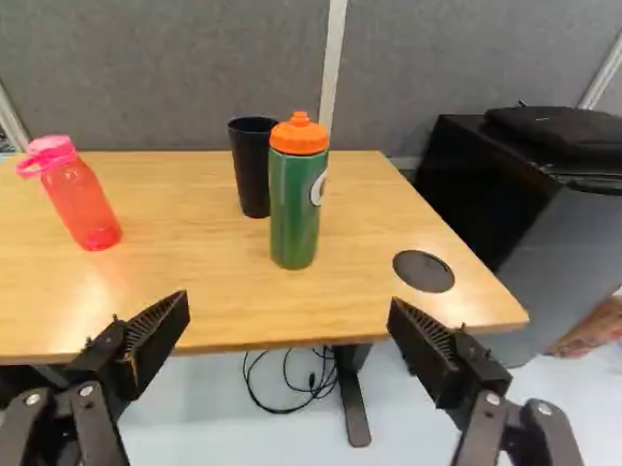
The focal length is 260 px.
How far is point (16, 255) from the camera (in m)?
0.399
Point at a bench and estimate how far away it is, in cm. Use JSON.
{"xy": [203, 302], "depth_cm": 34.5}
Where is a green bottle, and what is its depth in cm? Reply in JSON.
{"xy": [295, 213], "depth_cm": 32.8}
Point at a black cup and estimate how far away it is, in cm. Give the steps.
Position in the image: (250, 168)
Edge pixels: (244, 214), (253, 116)
Apparent span = sqrt((253 - 244)**2 + (214 - 116)**2) = 98 px
Physical span ~ 17.1 cm
Distance from the camera = focal length * physical span / apparent span = 260 * 17.1 / 98 = 45.4 cm
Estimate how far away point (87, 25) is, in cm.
56.0
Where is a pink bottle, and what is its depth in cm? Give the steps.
Position in the image: (83, 202)
Edge pixels: (54, 208), (95, 174)
Apparent span = sqrt((95 - 54)**2 + (208 - 174)**2) = 53 px
Physical span ~ 7.1 cm
Distance from the camera = focal length * physical span / apparent span = 260 * 7.1 / 53 = 34.8 cm
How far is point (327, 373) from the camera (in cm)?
92.6
